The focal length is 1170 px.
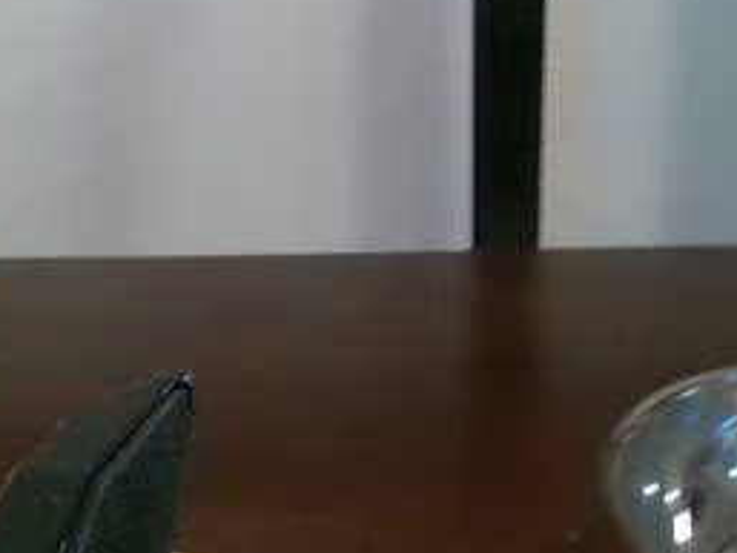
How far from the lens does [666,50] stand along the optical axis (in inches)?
36.60

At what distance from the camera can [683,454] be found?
34.5 centimetres

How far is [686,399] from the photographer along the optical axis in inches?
14.07

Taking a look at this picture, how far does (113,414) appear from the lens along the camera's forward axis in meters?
0.098

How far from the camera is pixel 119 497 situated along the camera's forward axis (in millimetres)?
89

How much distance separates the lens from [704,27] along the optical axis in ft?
3.024
